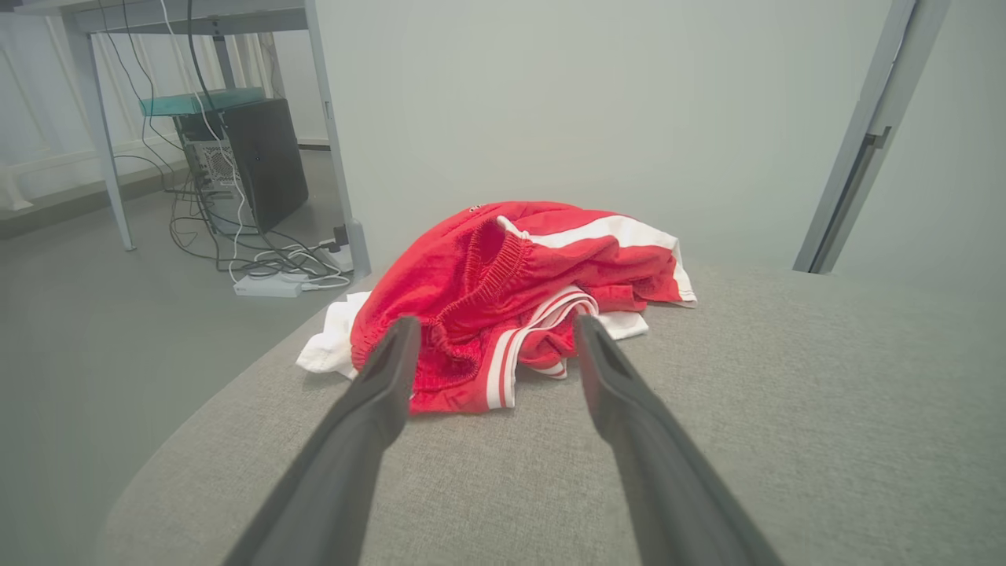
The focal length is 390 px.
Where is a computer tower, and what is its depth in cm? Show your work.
Position in the image: (253, 126)
Endpoints: (230, 107), (259, 232)
Size in the image = √((259 - 230)² + (232 - 107)²) = 128 px
Physical size ≈ 42.4 cm
Depth = focal length · physical size / size in the image = 390 · 42.4 / 128 = 129.2 cm
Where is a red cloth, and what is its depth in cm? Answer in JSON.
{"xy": [515, 264], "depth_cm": 26.2}
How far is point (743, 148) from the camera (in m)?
0.644
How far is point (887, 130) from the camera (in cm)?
58.2
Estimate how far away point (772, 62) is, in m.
0.578
